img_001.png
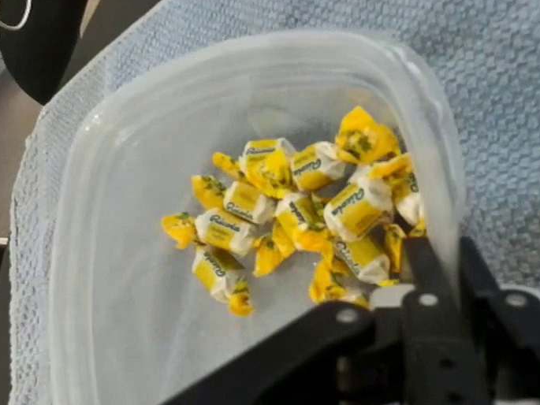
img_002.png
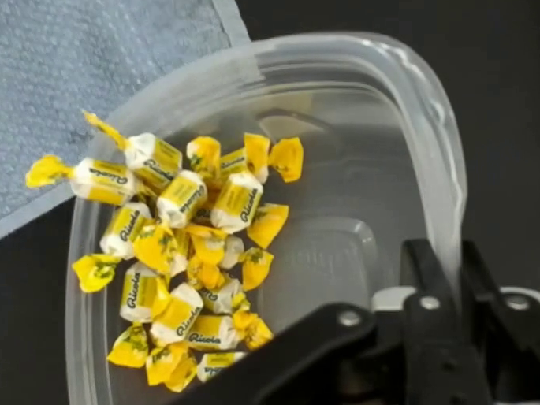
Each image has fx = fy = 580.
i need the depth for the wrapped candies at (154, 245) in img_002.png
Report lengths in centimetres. 21.7 cm.
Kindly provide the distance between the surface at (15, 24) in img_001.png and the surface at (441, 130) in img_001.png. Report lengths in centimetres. 153.1 cm.
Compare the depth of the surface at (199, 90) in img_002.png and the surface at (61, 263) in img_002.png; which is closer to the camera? The surface at (199, 90) in img_002.png.
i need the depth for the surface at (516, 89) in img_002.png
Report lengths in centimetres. 43.1 cm.
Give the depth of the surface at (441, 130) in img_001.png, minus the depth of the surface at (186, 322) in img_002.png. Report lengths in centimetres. -4.3 cm.
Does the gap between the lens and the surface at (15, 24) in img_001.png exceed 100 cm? Yes.
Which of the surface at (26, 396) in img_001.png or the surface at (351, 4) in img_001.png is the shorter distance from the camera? The surface at (351, 4) in img_001.png.
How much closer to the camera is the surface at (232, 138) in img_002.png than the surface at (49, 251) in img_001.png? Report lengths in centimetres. 19.9 cm.
